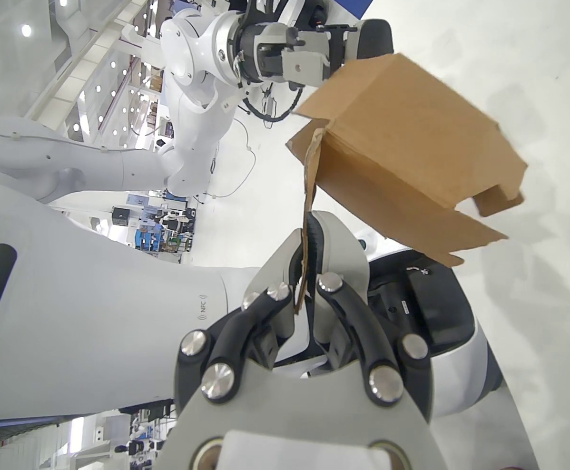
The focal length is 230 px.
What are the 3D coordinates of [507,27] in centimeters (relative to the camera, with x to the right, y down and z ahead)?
(27.2, -25.4, 22.9)

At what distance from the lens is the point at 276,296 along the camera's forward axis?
84mm

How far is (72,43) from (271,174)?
5.524 meters

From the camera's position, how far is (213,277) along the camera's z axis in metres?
0.395

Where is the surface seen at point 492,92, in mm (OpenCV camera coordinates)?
(252, -173, 244)

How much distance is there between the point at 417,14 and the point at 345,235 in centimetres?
49.0

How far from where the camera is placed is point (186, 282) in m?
0.360

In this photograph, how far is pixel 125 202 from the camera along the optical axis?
5.630 metres

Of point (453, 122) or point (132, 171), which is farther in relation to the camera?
point (132, 171)

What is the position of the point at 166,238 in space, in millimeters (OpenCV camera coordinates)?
(-2778, 73, 5553)

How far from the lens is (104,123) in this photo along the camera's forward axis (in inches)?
205.59

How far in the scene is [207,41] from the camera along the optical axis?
24.3 centimetres

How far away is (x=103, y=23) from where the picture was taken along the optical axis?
14.915ft

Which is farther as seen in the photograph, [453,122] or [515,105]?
[515,105]

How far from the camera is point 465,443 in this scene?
657 mm

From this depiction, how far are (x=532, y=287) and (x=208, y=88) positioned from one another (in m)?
0.441

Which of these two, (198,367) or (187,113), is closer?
(198,367)

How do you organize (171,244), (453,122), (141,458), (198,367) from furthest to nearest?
(171,244), (141,458), (453,122), (198,367)

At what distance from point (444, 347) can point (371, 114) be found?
0.642 metres

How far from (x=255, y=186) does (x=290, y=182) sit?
86.4 centimetres

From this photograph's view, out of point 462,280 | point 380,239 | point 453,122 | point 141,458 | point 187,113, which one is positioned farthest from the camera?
point 141,458

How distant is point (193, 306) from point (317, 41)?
1.178ft

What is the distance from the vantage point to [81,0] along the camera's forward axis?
3.874 meters
